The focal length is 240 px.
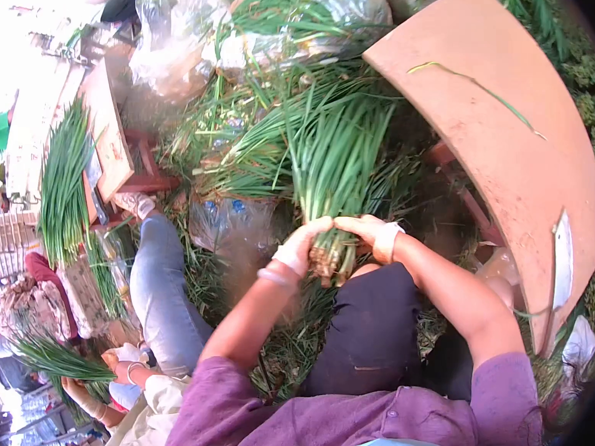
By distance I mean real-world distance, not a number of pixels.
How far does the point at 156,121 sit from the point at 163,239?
1.837 ft

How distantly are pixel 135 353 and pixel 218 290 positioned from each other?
0.384 meters

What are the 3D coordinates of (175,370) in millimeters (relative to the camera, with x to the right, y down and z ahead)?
(-249, 320, 380)

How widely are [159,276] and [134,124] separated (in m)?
0.877

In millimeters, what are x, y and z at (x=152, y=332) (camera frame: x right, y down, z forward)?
(-284, 225, 370)

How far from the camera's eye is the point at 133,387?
1.570ft

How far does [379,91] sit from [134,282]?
67.4cm

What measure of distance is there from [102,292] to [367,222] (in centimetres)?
116.0

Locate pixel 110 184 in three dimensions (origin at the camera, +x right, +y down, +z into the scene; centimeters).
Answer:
(-40.1, -8.2, 38.5)

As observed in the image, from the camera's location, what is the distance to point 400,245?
342 millimetres

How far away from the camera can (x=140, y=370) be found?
0.409 metres

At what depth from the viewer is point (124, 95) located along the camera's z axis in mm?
828

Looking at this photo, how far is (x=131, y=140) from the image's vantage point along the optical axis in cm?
67.6

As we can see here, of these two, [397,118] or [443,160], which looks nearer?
[443,160]

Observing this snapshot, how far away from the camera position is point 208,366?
0.274 m

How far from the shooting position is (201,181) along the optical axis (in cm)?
59.7

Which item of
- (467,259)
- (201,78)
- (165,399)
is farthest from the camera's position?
(201,78)

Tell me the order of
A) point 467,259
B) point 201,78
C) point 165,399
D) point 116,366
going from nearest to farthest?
point 165,399 → point 116,366 → point 467,259 → point 201,78

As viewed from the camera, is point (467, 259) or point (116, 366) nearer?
point (116, 366)

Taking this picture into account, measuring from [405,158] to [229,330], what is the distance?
54.8 centimetres

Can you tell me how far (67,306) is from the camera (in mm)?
817

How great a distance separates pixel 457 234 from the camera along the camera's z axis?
0.577 meters

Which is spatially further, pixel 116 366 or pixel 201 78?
pixel 201 78
